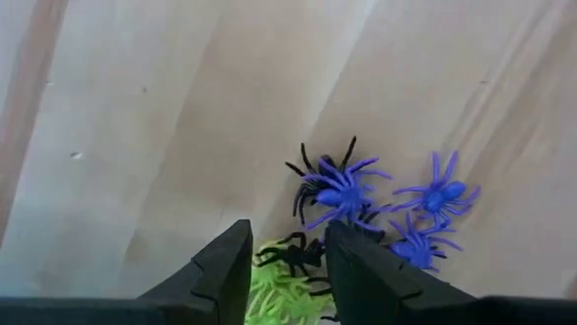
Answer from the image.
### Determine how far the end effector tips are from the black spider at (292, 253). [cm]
1.7cm

